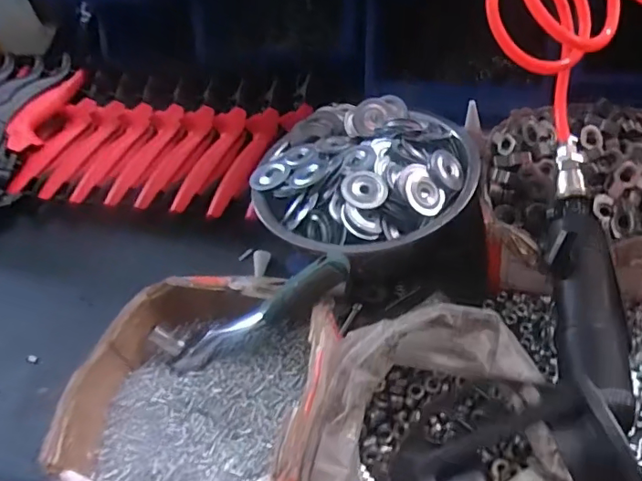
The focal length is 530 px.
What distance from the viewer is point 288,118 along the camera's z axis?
1.837 feet

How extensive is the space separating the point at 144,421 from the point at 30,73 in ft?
1.657

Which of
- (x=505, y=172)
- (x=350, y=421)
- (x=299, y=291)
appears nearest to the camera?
(x=350, y=421)

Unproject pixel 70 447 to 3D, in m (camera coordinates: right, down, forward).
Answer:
(-0.142, 0.120, 0.328)

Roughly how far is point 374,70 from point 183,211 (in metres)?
0.248

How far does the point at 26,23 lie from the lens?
2.604ft

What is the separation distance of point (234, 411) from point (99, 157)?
1.200ft

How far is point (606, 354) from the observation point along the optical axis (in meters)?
0.291

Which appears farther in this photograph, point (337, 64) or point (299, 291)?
point (337, 64)

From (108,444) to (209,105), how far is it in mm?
370

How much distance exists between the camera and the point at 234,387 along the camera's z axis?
37.9cm

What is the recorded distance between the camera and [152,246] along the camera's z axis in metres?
0.566

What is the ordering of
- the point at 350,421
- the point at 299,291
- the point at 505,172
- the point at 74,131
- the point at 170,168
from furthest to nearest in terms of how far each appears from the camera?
the point at 74,131
the point at 170,168
the point at 505,172
the point at 299,291
the point at 350,421

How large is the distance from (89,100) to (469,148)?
1.536ft

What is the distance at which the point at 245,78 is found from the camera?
0.602 m

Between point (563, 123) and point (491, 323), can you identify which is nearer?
point (491, 323)

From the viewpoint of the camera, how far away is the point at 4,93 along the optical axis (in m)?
0.648

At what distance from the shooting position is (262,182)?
45.3cm

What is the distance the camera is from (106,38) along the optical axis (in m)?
0.745

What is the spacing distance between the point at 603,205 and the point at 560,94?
3.61 inches

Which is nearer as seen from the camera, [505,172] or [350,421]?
[350,421]

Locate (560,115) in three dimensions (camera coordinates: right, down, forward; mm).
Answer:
(181, -95, 378)

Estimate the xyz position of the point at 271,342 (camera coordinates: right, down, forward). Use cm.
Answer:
(-3.4, 7.4, 39.0)
